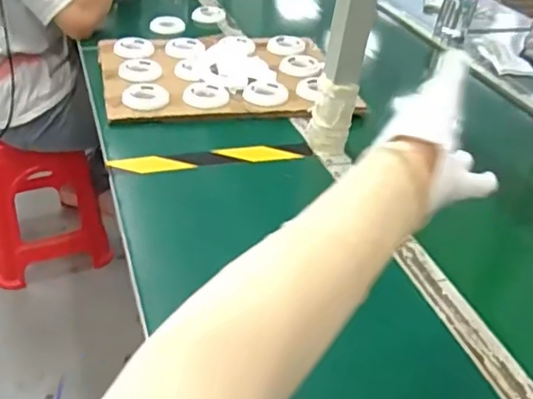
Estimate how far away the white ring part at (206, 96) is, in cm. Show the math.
Opposite edges: (183, 91), (228, 102)
Real span ≈ 7.6 cm
Span in the image = sqrt((228 - 183)^2 + (102 - 91)^2) = 46 px
Focal length ≈ 560 px
Depth = focal length * real span / span in the image = 560 * 7.6 / 46 = 92.5 cm
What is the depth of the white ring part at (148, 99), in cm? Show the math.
Opposite edges: (121, 97), (169, 97)
Real span ≈ 7.7 cm
Span in the image = 169 - 121 = 48 px
Depth = focal length * real span / span in the image = 560 * 7.7 / 48 = 89.8 cm
